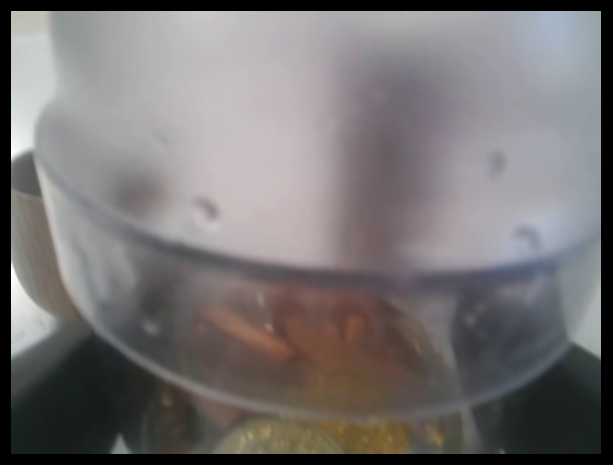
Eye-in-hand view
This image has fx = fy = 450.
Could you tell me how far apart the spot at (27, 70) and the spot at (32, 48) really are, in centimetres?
9.6
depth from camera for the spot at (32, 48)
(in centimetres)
58.8
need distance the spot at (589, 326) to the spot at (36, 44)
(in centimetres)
67.7
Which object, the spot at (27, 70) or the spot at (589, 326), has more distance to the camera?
spot at (27, 70)
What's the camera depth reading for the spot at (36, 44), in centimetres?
60.1
